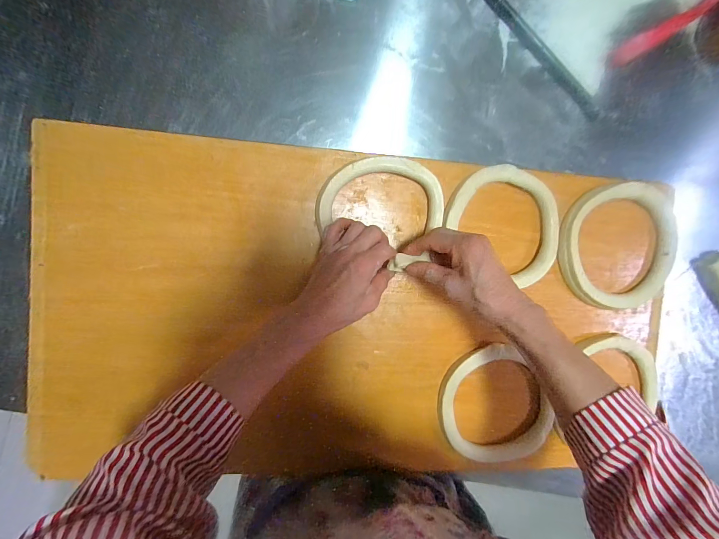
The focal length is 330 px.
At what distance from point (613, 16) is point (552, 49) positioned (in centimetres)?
10.0

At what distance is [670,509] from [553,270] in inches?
10.67

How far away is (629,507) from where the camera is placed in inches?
9.87

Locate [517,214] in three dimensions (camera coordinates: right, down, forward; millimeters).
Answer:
(206, -72, 434)

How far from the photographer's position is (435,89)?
1.388ft

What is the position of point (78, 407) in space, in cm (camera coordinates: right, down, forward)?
(-31.5, 15.5, 37.5)

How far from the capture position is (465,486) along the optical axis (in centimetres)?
47.1

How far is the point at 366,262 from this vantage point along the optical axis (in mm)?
335

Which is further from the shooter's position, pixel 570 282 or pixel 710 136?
pixel 710 136

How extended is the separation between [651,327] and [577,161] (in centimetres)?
25.7

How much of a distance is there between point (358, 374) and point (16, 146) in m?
0.48

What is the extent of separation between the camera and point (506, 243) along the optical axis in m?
0.44

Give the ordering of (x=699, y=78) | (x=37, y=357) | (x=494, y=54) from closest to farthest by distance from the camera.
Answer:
(x=37, y=357) → (x=494, y=54) → (x=699, y=78)

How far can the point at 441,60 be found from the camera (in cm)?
42.0

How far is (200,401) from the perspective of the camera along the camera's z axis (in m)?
0.27

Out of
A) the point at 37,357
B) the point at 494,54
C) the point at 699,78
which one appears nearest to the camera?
the point at 37,357

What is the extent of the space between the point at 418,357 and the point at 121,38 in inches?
20.01

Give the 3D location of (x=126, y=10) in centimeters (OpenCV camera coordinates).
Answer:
(-25.8, -28.8, 37.0)

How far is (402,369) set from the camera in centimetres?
42.8

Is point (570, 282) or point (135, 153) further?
point (570, 282)

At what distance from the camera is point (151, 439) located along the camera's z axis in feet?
0.80

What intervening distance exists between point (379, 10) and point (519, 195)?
0.934 ft
